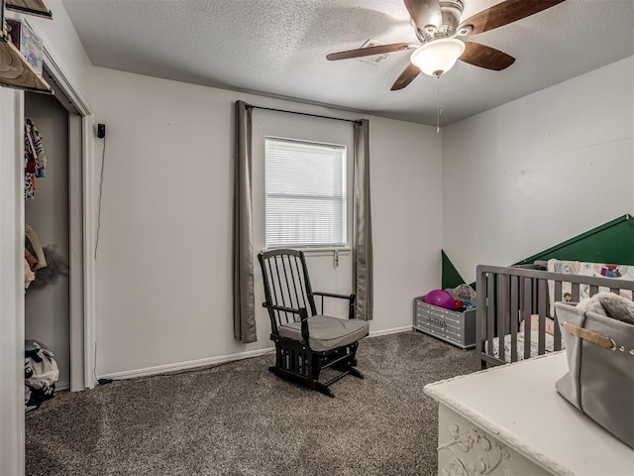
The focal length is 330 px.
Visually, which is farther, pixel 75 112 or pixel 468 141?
pixel 468 141

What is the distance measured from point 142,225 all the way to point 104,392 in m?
1.25

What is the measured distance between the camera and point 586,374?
72 cm

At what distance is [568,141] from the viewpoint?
2797mm

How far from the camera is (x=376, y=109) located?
11.4 ft

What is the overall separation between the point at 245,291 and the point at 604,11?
10.0 feet

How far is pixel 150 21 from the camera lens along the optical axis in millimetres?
2018

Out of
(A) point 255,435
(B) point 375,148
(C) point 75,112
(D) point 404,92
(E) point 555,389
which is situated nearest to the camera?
(E) point 555,389

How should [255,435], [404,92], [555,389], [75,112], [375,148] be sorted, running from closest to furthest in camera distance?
[555,389] < [255,435] < [75,112] < [404,92] < [375,148]

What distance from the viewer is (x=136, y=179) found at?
8.70 feet

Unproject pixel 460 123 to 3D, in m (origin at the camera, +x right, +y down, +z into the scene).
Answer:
(1.64, -1.31, 3.79)

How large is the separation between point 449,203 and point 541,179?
41.4 inches

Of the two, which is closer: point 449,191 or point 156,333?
point 156,333

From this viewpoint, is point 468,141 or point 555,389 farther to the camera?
point 468,141

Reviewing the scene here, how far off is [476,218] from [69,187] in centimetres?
372

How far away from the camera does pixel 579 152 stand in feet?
8.95

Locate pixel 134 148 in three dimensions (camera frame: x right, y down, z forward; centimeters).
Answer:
(-145, -71, 264)

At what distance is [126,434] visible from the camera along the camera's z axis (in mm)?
1896

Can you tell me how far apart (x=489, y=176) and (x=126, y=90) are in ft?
11.3

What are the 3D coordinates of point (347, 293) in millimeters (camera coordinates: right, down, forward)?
(320, 582, 3514)

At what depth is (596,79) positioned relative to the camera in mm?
2609

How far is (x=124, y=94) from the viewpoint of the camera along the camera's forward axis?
8.56 ft

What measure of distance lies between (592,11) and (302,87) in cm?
199
